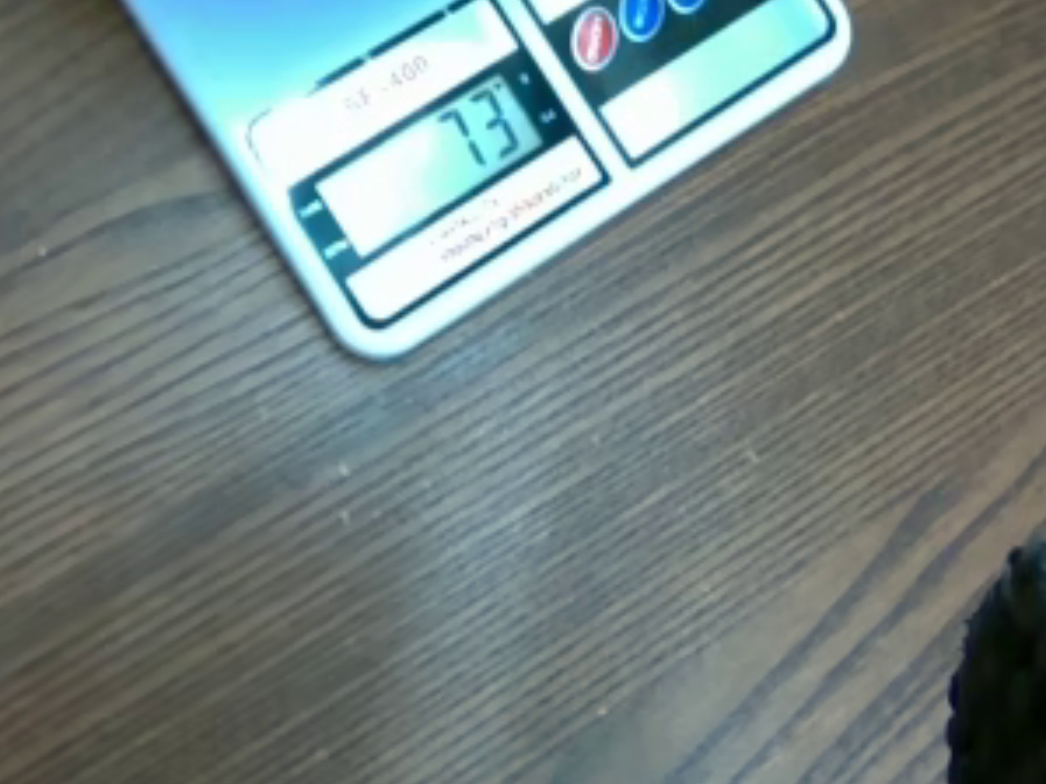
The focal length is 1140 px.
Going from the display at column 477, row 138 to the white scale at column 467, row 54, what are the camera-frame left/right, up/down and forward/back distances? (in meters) left by 0.002, up by 0.020 and forward by 0.002
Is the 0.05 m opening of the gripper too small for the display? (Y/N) N
